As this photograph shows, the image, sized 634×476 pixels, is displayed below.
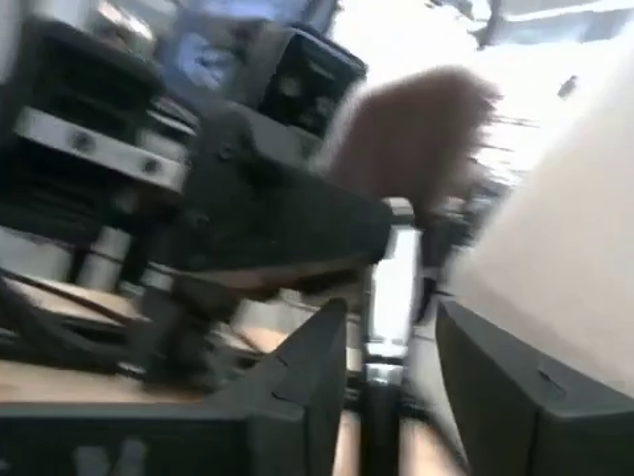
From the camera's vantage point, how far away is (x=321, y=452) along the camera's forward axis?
0.070 m

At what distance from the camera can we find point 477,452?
78mm

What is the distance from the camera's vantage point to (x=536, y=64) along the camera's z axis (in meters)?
3.364

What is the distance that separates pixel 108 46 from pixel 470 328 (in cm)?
15.0

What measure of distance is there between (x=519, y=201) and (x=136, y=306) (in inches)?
20.85

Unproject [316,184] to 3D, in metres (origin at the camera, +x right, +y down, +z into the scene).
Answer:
(0.000, -0.014, 0.113)

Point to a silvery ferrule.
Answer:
(388, 286)

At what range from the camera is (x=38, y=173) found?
15.2 cm

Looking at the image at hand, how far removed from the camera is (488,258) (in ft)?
0.675

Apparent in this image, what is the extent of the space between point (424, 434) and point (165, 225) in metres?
0.565

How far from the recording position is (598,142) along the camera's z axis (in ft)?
0.577

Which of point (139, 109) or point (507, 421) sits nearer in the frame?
point (507, 421)

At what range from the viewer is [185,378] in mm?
482

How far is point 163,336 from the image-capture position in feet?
1.665

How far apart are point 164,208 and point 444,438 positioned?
1.899ft

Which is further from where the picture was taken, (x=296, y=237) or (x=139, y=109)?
(x=139, y=109)

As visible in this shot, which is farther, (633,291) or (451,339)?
(633,291)

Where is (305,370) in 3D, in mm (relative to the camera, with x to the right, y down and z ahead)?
(-2, 21, 68)
